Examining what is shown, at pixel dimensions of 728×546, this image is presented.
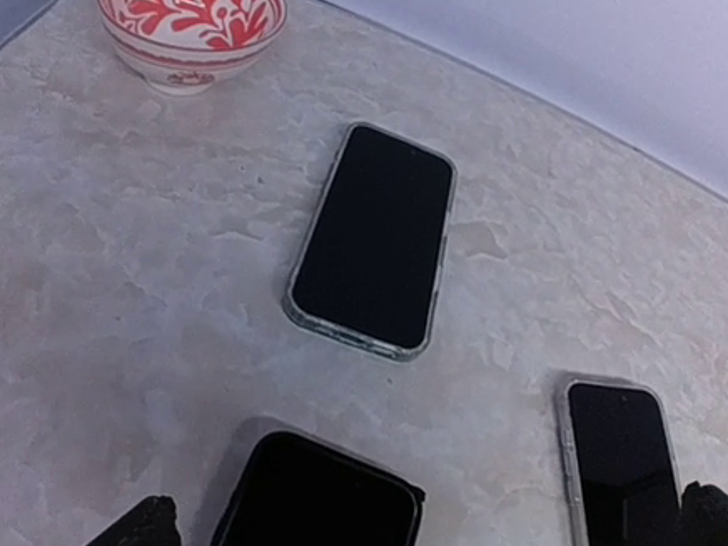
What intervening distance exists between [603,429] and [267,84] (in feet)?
0.975

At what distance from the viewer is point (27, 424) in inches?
8.33

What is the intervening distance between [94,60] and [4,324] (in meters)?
0.189

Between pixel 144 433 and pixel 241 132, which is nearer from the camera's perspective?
pixel 144 433

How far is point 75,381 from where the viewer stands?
0.753ft

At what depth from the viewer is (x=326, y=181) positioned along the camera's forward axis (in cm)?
33.4

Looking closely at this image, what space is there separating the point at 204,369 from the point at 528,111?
0.350 m

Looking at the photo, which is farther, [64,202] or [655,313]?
[655,313]

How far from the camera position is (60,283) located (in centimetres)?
25.1

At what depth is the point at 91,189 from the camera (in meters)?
0.284

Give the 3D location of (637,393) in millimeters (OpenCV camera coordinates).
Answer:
(158, 72, 316)

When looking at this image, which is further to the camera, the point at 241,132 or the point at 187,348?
the point at 241,132

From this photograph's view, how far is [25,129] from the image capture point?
0.289 metres

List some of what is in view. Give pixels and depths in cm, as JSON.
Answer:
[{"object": "red-and-white bowl", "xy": [192, 14], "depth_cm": 35.7}]

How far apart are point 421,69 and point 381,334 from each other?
0.836 ft

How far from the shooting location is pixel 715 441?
1.080 ft

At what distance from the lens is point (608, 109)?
0.517 metres

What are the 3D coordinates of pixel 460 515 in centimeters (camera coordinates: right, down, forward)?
(4.2, 11.1, 25.3)
